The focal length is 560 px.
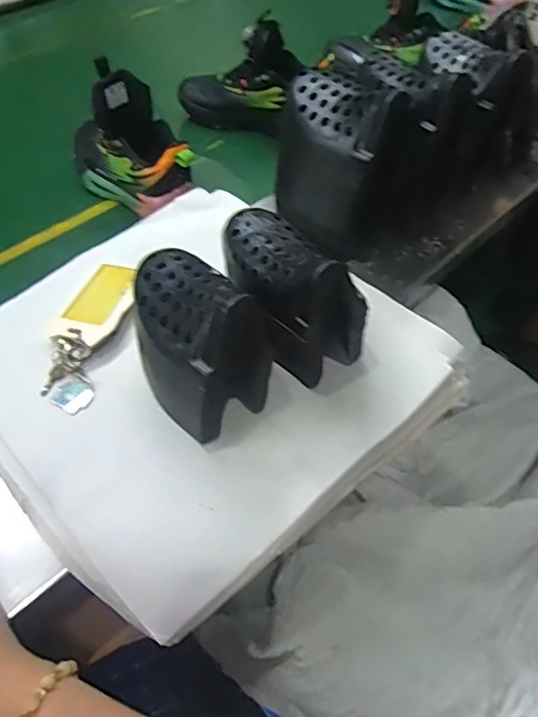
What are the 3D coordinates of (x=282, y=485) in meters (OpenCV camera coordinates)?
(0.011, 0.106, 0.465)

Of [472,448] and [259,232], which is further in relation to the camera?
[472,448]

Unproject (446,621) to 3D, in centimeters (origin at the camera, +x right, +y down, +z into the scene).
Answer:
(21.0, 31.2, 65.6)

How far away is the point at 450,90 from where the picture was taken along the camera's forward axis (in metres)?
0.561

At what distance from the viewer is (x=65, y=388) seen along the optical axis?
1.686ft

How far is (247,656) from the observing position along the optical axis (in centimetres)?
57.1

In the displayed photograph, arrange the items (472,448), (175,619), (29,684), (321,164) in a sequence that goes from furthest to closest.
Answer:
(472,448) > (321,164) > (175,619) > (29,684)

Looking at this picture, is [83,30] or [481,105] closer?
[481,105]

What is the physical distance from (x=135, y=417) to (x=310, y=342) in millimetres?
168

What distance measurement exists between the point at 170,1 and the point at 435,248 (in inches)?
37.40

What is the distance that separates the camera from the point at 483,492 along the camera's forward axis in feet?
2.647

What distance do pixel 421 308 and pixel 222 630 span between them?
487 mm

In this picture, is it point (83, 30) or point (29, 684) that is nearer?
point (29, 684)

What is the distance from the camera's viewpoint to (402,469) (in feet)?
2.529

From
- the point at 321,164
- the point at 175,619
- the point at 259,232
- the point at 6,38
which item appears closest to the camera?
the point at 175,619

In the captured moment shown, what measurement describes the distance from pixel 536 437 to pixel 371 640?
0.443 metres

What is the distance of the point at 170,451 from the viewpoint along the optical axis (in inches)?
18.79

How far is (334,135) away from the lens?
57.0 centimetres

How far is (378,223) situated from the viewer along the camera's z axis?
2.133 ft

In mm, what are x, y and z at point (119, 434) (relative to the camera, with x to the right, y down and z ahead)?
(-131, 67, 485)

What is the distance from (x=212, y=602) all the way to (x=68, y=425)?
19.8 cm

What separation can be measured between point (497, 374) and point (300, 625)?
579mm

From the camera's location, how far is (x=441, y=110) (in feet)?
1.881
